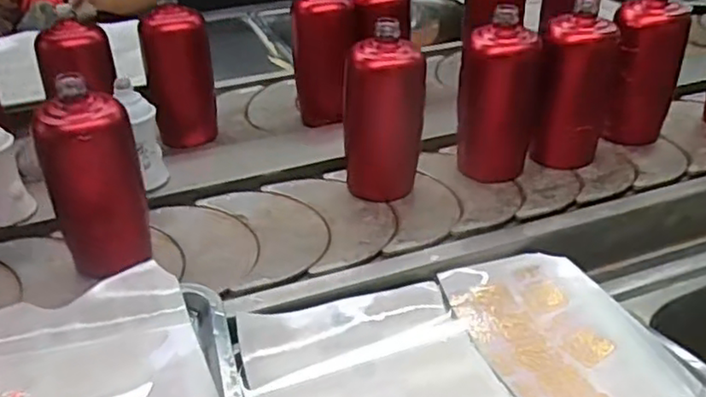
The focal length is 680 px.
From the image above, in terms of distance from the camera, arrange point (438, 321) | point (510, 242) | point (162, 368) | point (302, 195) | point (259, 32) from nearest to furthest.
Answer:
point (162, 368)
point (438, 321)
point (510, 242)
point (302, 195)
point (259, 32)

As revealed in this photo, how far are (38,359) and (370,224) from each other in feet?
1.143

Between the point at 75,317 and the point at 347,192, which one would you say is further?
the point at 347,192

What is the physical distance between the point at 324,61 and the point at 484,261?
0.356 metres

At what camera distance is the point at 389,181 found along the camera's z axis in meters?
0.744

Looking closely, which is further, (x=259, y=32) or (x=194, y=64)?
(x=259, y=32)

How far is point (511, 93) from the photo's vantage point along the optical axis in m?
0.745

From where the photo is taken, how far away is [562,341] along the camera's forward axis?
582 mm

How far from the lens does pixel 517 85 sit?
0.748 m

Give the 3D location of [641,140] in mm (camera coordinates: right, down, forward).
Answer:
(356, -71, 855)

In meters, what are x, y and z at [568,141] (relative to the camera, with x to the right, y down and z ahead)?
(0.252, -0.067, 0.808)

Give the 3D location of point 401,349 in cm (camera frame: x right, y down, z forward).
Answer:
(4.1, 12.8, 57.3)

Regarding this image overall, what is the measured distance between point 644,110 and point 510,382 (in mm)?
454

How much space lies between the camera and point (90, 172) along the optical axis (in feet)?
1.923

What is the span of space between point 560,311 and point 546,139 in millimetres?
269

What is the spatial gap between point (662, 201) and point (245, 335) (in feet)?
1.528

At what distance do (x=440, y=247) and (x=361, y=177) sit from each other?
12.7 cm

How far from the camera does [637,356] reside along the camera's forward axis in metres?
0.554

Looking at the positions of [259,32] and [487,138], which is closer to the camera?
[487,138]

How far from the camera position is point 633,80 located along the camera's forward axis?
832mm

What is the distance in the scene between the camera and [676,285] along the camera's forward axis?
2.147 feet

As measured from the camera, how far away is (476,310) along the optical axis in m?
0.612

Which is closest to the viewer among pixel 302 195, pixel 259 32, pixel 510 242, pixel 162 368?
pixel 162 368
